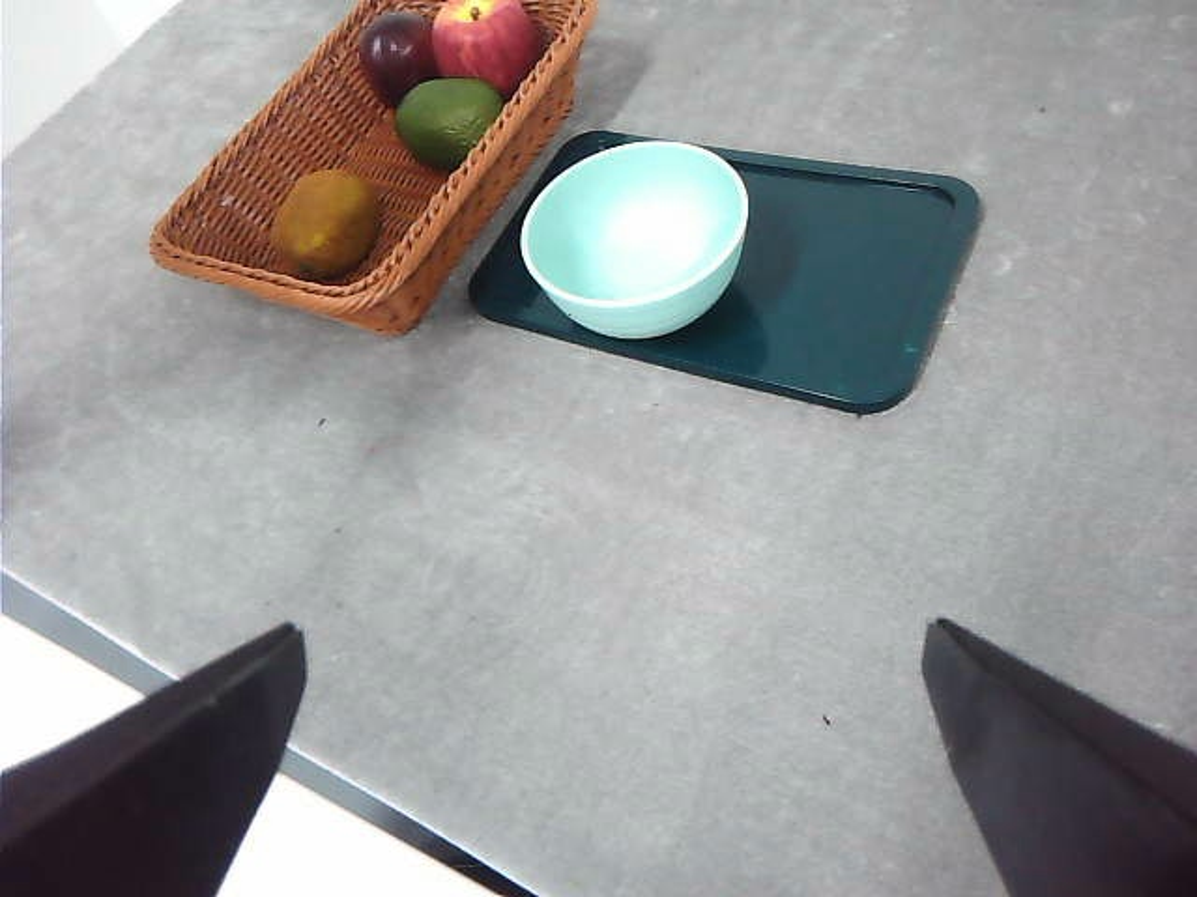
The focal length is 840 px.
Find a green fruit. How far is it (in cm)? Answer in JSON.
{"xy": [447, 122], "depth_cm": 52.5}
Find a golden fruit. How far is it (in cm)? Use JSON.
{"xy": [328, 221], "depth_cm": 50.3}
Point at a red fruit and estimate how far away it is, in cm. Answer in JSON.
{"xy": [485, 40], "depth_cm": 53.6}
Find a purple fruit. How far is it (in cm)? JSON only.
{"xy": [397, 51], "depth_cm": 56.2}
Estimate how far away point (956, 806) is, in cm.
31.6
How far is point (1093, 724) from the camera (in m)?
0.090
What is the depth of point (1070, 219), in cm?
44.9
